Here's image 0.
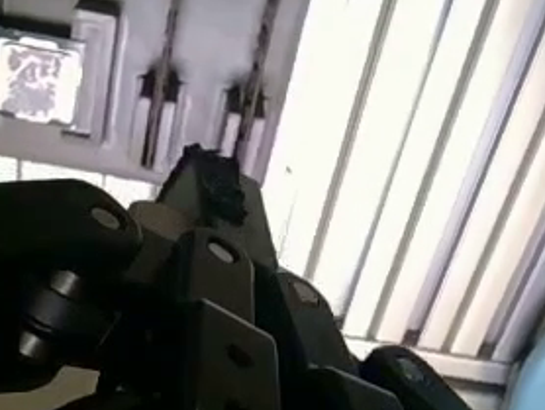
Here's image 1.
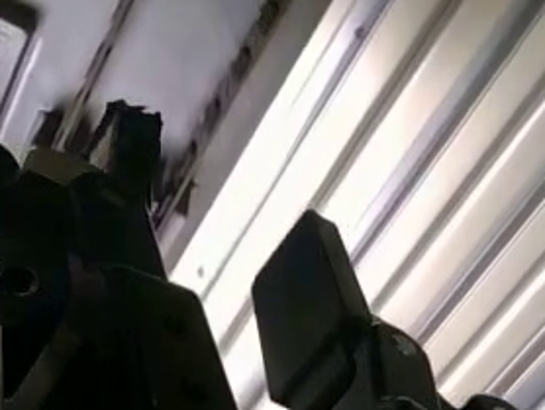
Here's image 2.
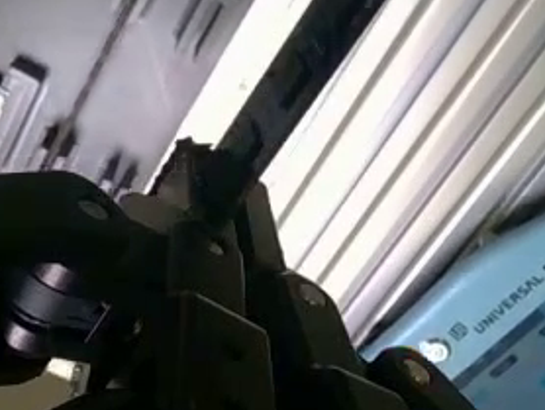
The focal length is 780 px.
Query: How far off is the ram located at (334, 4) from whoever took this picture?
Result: roughly 0.143 metres
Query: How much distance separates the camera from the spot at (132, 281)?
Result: roughly 0.108 metres
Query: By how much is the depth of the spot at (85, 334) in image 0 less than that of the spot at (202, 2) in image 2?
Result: 0.246 metres
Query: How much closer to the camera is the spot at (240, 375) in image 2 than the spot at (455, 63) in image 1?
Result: 0.154 metres
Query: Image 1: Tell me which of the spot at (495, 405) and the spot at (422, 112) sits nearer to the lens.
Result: the spot at (495, 405)
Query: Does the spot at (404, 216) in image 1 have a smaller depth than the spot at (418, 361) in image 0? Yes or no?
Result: no
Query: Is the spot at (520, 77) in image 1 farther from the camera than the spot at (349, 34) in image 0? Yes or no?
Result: no
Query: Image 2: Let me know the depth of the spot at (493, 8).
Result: roughly 0.386 metres
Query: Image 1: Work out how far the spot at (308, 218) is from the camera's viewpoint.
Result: roughly 0.147 metres
